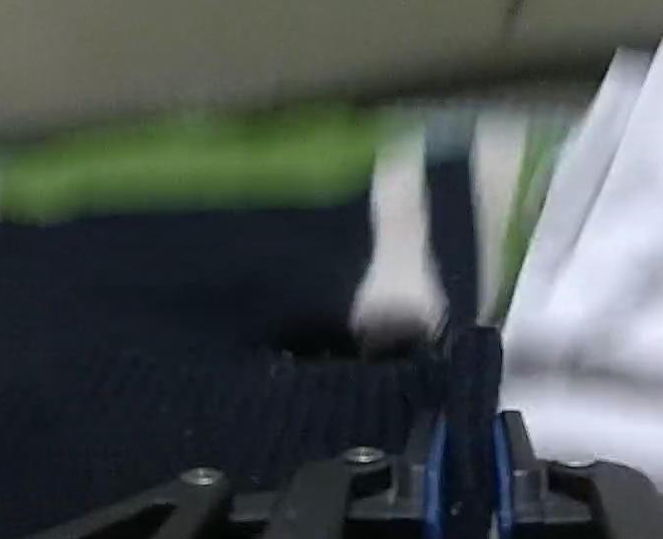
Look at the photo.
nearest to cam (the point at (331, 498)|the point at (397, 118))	the point at (331, 498)
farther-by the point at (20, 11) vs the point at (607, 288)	21 cm
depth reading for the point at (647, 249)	18 cm
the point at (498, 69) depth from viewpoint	33 cm
